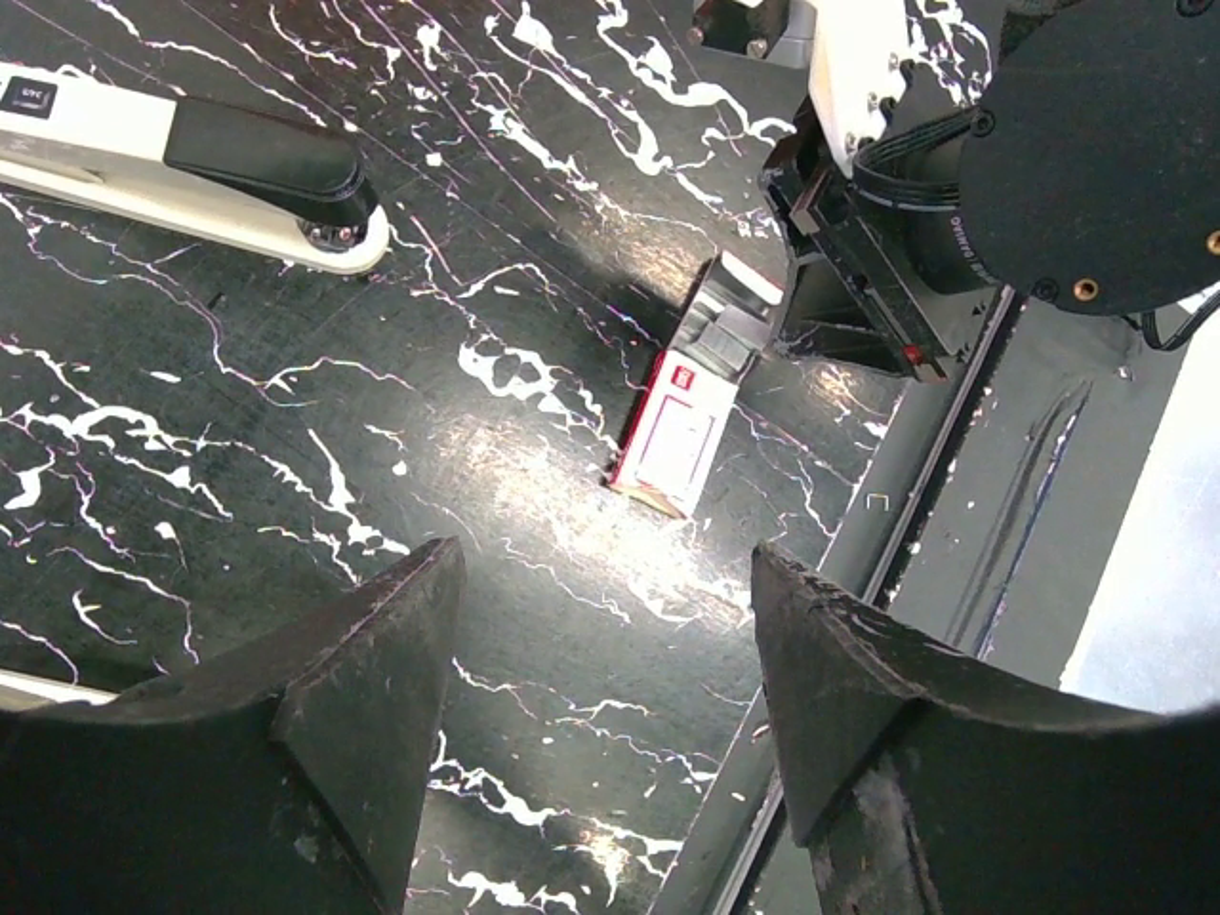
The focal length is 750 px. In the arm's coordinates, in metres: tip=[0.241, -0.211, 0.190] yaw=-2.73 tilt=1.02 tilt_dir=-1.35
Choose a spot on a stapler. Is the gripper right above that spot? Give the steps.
Stapler: pixel (269, 185)
Where the gripper would land: (483, 557)
Offset right in the picture ≈ -0.084 m
Offset up in the picture ≈ 0.124 m
Picture right, in the arm's axes = (cos(yaw), sin(yaw)) = (cos(-2.73), sin(-2.73)) = (-0.916, -0.400)
Picture up, in the arm's axes = (-sin(yaw), cos(yaw)) = (0.400, -0.916)
Move = offset right × picture right + offset up × picture up = -0.084 × (-0.916, -0.400) + 0.124 × (0.400, -0.916) = (0.127, -0.080) m
Goal = tip + move = (0.241, -0.211) + (0.127, -0.080) = (0.368, -0.291) m
Distance to move = √(0.127² + (-0.080)²) = 0.150 m
Lined up (within 0.02 m)? 0.150 ≥ 0.02, so no
